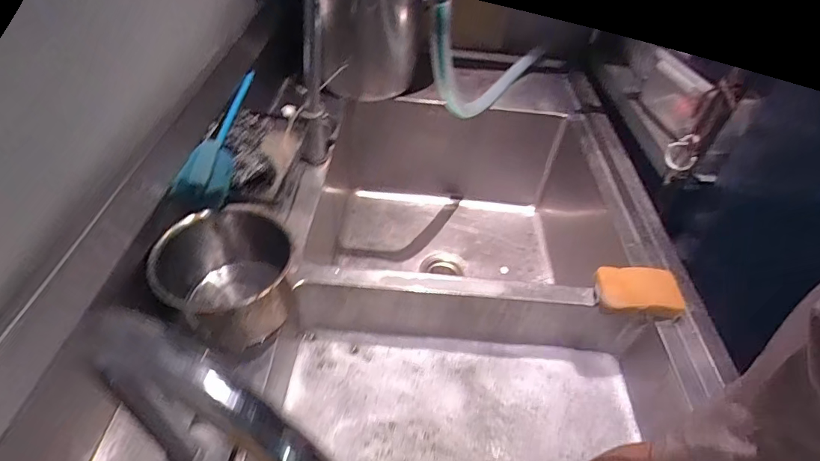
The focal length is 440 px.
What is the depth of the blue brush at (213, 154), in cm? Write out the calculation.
Opposite edges: (254, 70), (171, 198)
Real size parallel to the image plane: about 21.5 cm
Size in pixels = sqrt((254 - 171)^2 + (198 - 70)^2) = 153 px
Distance = focal length * real size / size in pixels = 440 * 21.5 / 153 = 61.8 cm
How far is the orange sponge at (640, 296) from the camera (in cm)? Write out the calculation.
Opposite edges: (594, 287), (684, 299)
Real size parallel to the image plane: about 12.7 cm
Size in pixels = sqrt((684 - 594)^2 + (299 - 287)^2) = 91 px
Distance = focal length * real size / size in pixels = 440 * 12.7 / 91 = 61.4 cm
